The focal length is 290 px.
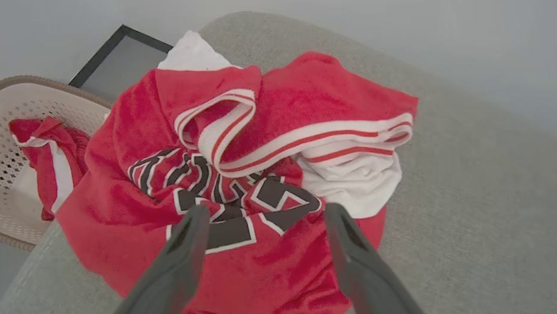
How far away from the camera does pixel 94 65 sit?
0.665 m

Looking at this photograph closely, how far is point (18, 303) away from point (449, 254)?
0.312 meters

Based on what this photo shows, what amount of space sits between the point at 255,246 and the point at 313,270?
41 mm

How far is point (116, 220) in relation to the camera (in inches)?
6.76

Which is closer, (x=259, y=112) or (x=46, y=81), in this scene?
(x=259, y=112)

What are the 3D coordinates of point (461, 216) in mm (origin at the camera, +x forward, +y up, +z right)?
(245, -50, 152)

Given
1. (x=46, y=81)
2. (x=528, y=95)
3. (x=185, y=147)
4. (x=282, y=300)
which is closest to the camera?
(x=282, y=300)

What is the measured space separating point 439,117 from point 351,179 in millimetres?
155

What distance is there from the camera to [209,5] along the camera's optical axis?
522 mm

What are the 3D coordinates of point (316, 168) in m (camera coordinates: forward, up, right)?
(0.194, -0.007, 0.024)

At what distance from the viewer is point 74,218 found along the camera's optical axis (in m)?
0.176

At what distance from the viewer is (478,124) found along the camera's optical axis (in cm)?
30.2

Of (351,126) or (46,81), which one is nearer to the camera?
(351,126)

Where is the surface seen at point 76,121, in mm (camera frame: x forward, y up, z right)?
(520, 66, -369)

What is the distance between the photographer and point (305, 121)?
189 millimetres

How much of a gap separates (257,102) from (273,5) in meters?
0.333

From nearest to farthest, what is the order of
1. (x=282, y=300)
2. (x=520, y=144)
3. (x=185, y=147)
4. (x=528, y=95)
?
1. (x=282, y=300)
2. (x=185, y=147)
3. (x=520, y=144)
4. (x=528, y=95)

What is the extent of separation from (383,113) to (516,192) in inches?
6.95

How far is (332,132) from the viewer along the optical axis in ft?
0.613

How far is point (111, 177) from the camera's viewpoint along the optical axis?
0.637ft

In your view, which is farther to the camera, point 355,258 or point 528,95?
point 528,95

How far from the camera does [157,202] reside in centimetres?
18.2

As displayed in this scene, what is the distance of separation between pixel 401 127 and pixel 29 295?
0.273m
